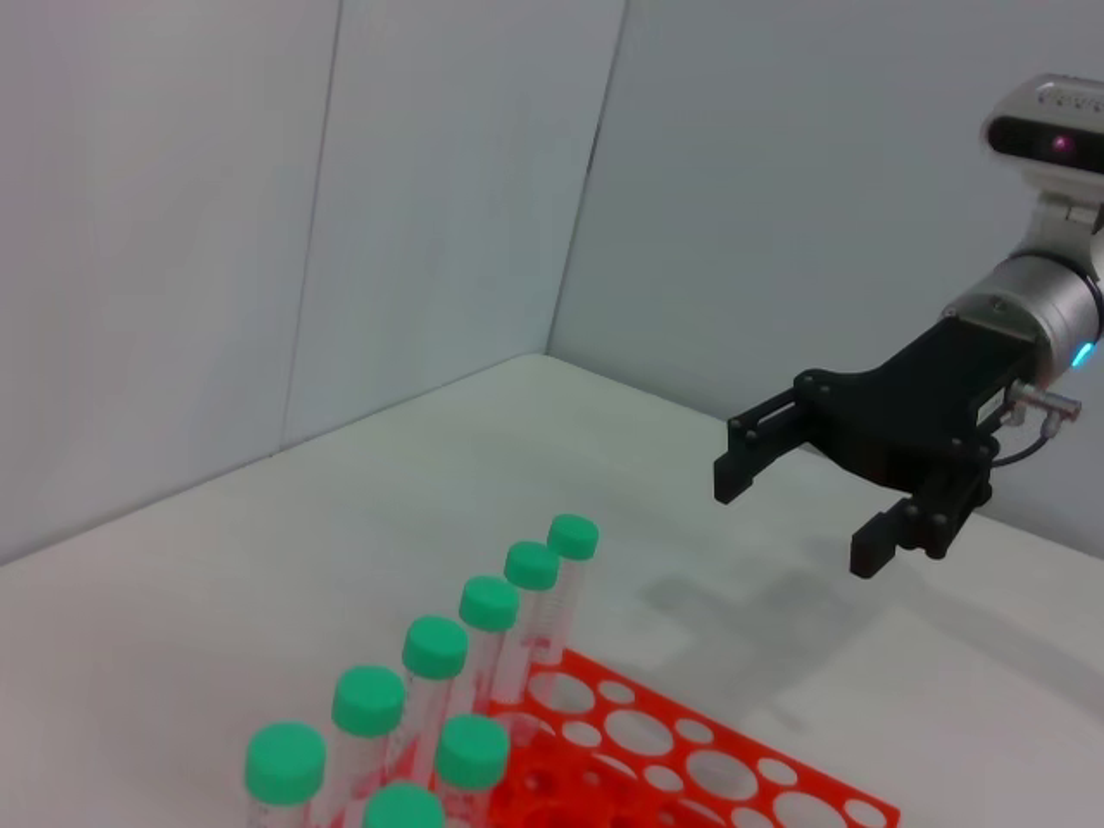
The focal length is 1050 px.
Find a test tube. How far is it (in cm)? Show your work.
Location: (285, 758)
Edges: (245, 774), (323, 774)
Size in pixels = 323 − 245 = 78 px
True size ≈ 2.0 cm
Distance = focal length × true size / size in pixels = 1050 × 2.0 / 78 = 26.9 cm
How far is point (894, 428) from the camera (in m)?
0.443
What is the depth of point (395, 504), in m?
0.667
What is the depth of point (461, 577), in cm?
60.6
